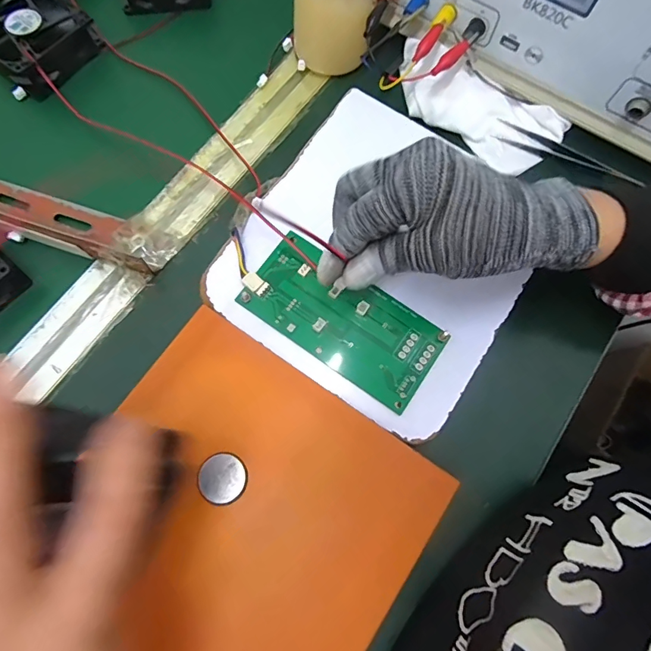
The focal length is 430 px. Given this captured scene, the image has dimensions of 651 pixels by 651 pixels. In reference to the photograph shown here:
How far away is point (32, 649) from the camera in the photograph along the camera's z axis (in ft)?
0.459

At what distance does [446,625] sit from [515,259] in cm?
20.1

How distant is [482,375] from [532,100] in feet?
0.741

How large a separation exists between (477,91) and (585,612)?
13.68 inches

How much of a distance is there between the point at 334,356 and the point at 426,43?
0.246 meters

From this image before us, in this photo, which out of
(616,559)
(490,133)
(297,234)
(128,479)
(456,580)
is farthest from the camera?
(490,133)

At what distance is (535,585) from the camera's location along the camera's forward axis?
0.212 m

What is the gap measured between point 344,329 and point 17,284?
23.7cm

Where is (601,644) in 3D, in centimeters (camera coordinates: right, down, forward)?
(11.5, 13.3, 18.1)

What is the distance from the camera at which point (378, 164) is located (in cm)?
24.2

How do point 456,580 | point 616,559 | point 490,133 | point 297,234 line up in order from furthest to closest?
point 490,133 → point 297,234 → point 456,580 → point 616,559

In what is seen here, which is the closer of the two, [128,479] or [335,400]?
[128,479]

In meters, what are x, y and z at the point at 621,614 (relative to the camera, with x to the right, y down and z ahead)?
(0.125, 0.122, 0.182)

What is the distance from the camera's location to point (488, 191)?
0.216m

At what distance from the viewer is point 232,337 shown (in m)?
0.291

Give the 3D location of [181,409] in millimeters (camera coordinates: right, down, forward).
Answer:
(-89, 52, 269)

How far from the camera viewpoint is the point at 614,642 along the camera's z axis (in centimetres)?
17.9

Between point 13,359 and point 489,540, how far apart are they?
0.331m

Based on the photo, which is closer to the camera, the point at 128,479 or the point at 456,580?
the point at 128,479

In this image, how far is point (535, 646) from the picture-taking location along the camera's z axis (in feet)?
0.640

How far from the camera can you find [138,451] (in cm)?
16.7

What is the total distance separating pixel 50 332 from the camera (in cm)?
30.9

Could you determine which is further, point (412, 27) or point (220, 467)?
point (412, 27)
